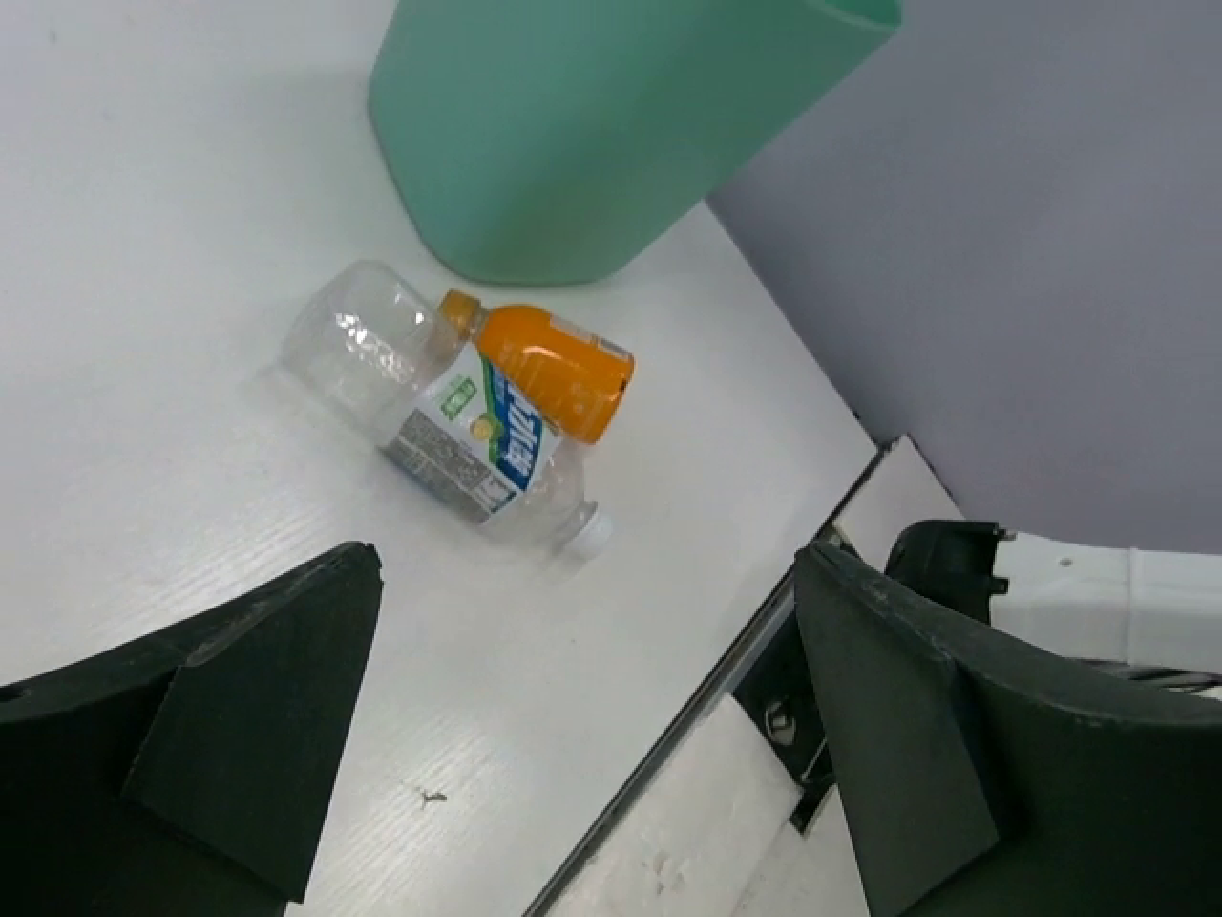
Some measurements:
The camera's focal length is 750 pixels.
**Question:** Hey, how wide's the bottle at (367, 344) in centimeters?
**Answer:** From the image, the width of the bottle at (367, 344) is estimated at 7.2 cm.

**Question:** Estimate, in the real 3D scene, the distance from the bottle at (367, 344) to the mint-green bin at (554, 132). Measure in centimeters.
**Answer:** The segment joining the bottle at (367, 344) and the mint-green bin at (554, 132) has a length of 14.8 cm.

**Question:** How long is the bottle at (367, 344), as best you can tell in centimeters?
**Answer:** A ruler laid along the bottle at (367, 344) would read about 19.4 cm.

